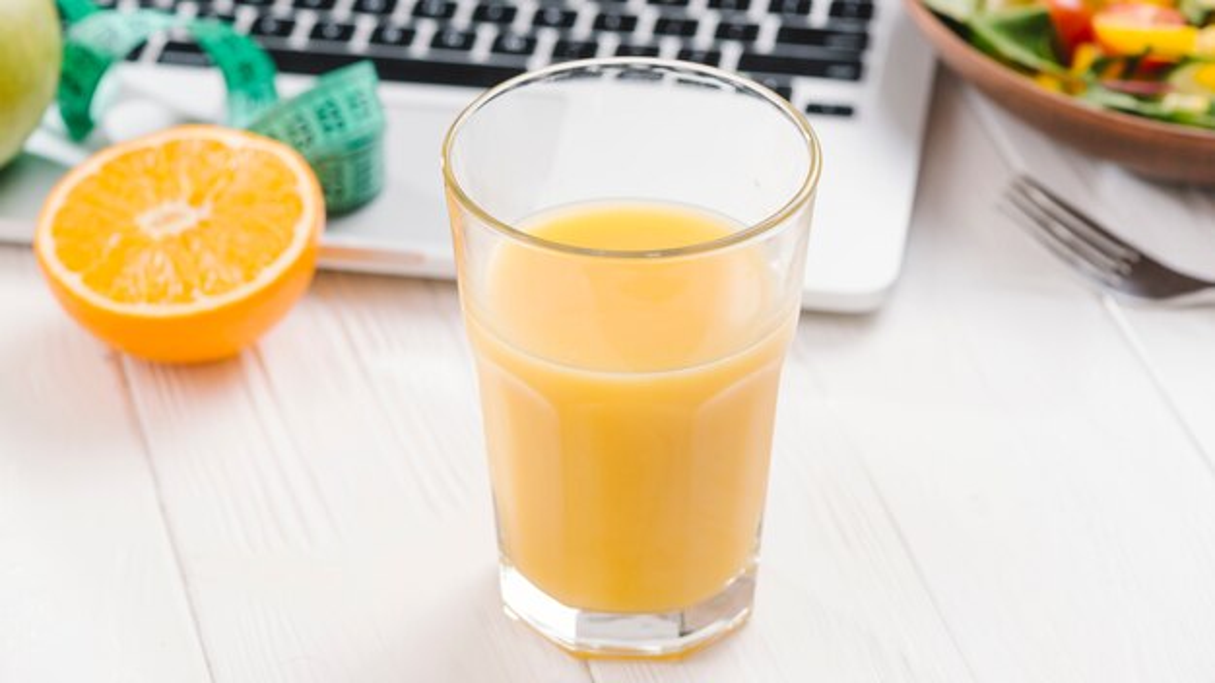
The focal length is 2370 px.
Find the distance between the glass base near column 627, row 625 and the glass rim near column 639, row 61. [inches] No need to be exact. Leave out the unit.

5

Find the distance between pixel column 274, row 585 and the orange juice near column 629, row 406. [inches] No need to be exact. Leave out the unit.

5

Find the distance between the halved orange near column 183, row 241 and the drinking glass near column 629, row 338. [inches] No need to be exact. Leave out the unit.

7

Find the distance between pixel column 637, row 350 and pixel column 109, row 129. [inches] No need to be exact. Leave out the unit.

11

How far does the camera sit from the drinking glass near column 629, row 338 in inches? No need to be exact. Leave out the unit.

20

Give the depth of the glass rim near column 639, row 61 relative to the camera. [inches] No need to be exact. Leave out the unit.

21

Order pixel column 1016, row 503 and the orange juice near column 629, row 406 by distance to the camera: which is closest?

orange juice near column 629, row 406

